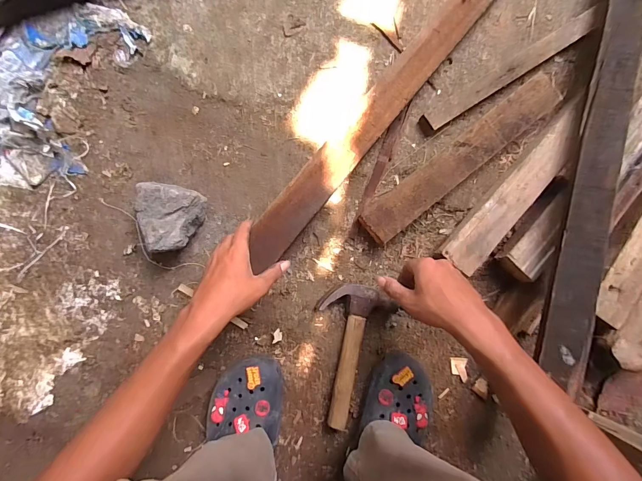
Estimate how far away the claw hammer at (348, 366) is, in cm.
52.4
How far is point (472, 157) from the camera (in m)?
0.532
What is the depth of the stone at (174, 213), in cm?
49.3
